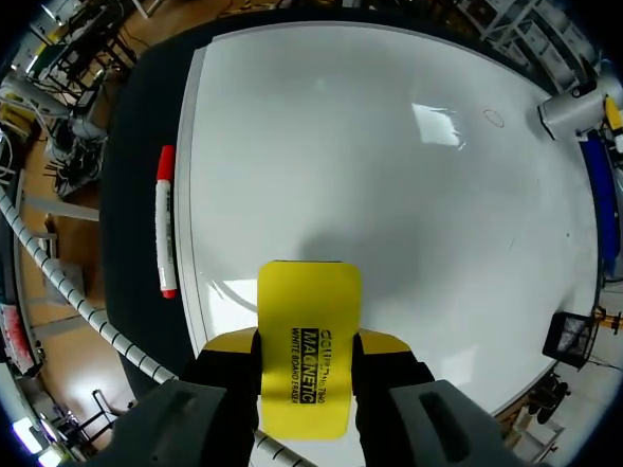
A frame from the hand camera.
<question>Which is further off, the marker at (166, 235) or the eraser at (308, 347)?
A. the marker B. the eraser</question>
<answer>A. the marker</answer>
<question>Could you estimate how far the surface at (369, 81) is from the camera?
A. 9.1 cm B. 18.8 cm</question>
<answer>B. 18.8 cm</answer>
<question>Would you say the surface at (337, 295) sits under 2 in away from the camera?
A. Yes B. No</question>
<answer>B. No</answer>
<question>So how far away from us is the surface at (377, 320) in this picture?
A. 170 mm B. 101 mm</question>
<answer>A. 170 mm</answer>
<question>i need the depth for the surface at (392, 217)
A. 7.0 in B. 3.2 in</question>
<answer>A. 7.0 in</answer>
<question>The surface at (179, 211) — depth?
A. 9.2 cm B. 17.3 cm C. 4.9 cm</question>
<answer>B. 17.3 cm</answer>
